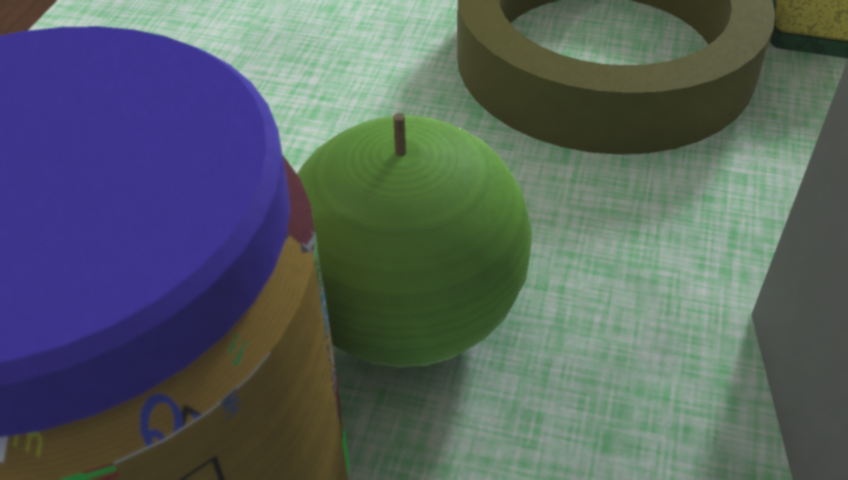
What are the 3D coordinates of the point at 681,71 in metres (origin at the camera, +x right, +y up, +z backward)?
(0.077, 0.050, -0.278)

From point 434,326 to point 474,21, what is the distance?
131 mm

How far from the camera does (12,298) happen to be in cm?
12.2

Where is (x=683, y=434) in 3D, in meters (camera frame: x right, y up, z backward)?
(0.062, -0.046, -0.220)

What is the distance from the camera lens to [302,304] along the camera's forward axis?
14.8cm

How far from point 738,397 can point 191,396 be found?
0.146 m

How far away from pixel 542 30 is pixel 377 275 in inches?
6.69

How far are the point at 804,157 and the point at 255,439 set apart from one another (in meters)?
0.208

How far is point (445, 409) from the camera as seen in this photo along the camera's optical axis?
226 millimetres

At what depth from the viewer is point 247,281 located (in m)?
0.134

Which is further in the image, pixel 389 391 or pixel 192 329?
pixel 389 391

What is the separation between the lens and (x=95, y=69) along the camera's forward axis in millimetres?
157

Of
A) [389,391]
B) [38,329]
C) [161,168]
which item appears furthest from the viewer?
[389,391]

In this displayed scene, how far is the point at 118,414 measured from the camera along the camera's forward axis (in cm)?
12.8

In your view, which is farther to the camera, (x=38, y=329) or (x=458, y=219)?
(x=458, y=219)

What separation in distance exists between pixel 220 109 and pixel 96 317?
43mm

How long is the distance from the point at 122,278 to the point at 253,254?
0.019 metres

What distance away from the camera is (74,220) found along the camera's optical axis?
0.433 ft

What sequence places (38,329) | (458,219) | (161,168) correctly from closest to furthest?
(38,329) < (161,168) < (458,219)

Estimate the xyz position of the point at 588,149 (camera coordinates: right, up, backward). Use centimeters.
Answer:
(5.1, 2.8, -28.9)

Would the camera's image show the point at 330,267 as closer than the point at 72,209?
No

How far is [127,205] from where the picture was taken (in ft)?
0.439

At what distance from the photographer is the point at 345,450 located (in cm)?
20.2
